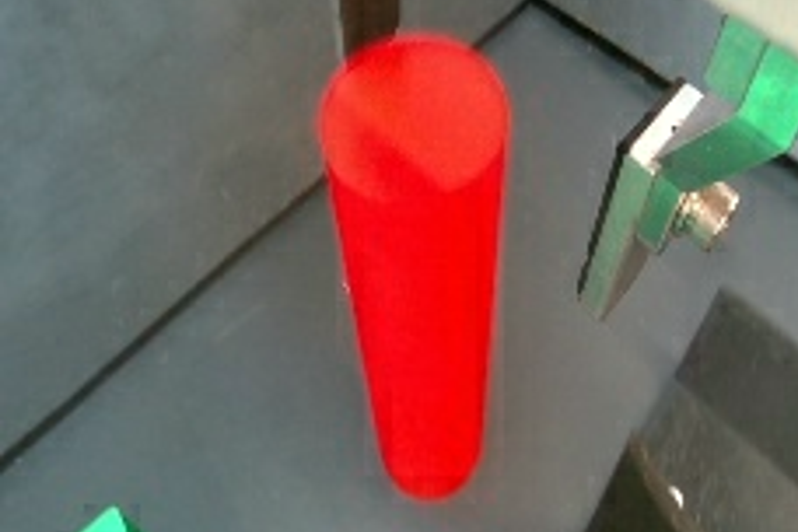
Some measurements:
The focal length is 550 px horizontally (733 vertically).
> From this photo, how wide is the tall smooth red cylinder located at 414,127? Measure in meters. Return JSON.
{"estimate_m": 0.043}
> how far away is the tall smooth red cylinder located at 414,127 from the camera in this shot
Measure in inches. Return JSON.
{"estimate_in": 5.5}
